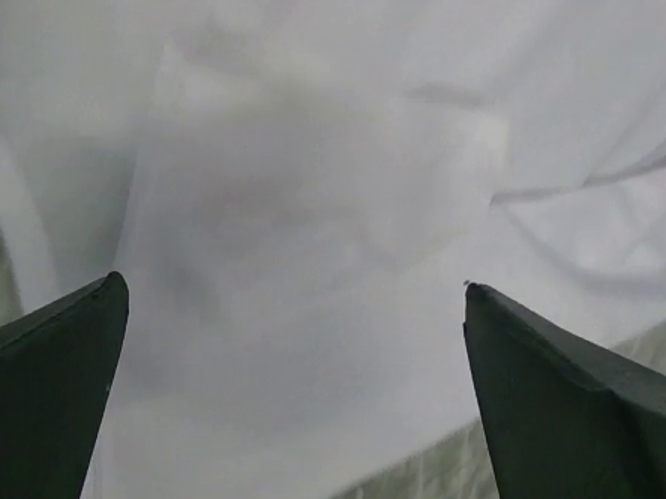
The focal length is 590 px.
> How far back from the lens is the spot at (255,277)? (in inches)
That's 10.0 inches.
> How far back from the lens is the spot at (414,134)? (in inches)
That's 11.3 inches.
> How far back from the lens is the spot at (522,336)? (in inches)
That's 4.3 inches.
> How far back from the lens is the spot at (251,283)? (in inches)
That's 10.0 inches.
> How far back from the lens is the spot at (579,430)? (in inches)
That's 3.4 inches.
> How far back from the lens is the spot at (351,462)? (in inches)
That's 11.2 inches.
